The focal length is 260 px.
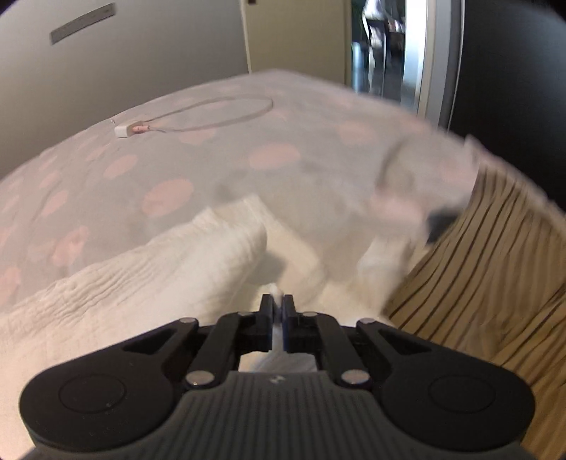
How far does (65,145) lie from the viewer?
0.582 meters

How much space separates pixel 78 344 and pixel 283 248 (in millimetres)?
208

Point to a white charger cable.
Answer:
(212,117)

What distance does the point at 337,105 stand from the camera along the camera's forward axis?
510 mm

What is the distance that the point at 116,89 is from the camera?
1156 millimetres

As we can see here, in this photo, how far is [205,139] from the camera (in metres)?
0.416

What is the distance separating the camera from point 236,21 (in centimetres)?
120.2

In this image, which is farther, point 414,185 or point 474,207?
point 414,185

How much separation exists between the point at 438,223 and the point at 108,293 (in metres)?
0.333

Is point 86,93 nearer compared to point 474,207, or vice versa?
point 474,207

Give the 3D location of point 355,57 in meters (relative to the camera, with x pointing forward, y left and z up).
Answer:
(3.002, -1.081, 2.539)

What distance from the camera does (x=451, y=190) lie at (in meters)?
0.284

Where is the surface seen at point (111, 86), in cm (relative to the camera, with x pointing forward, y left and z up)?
(113.1, 97.6, 88.3)

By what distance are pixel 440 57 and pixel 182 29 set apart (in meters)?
1.458

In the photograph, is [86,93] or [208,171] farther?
[86,93]

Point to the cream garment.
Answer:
[141,276]

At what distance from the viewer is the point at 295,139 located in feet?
1.277

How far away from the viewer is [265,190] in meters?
0.297

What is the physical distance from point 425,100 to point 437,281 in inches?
60.22
